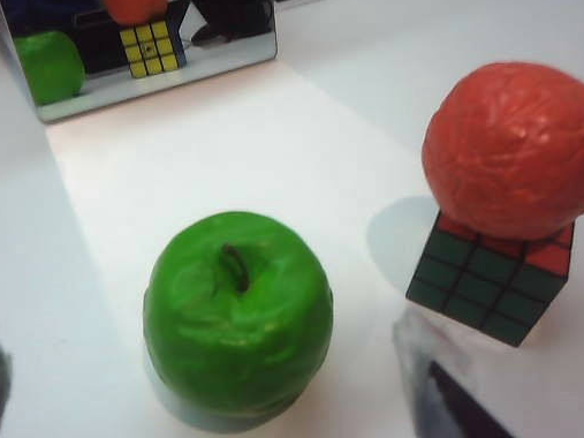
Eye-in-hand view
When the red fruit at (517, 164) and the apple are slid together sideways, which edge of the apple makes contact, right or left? right
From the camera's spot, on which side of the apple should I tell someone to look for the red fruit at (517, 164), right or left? right
